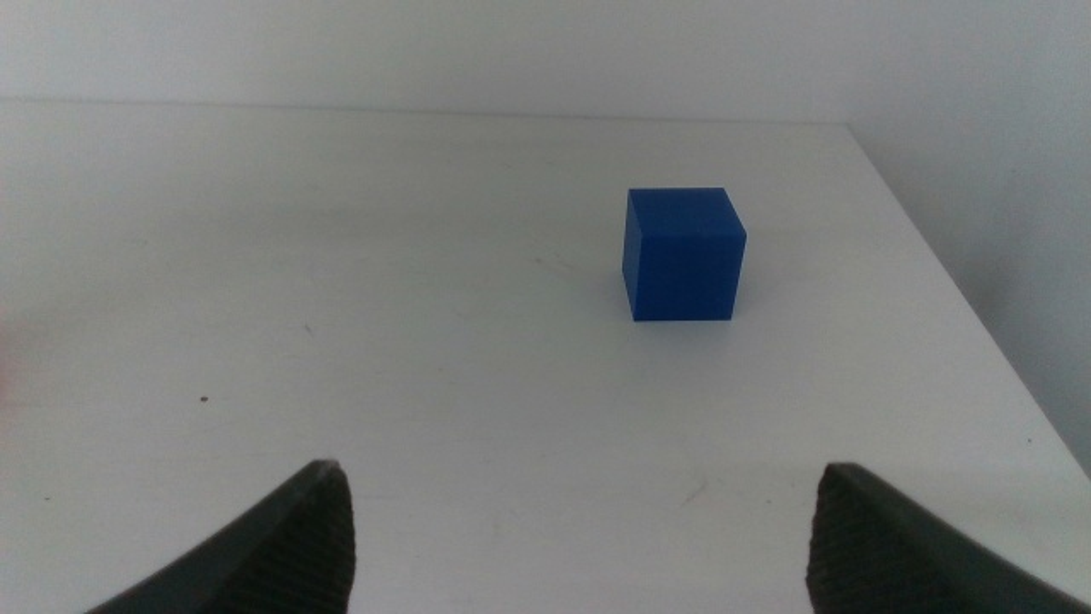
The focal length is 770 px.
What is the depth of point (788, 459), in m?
0.320
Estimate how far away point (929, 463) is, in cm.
31.9
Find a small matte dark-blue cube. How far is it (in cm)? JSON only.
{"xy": [684, 227], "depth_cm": 37.5}
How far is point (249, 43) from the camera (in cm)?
60.8
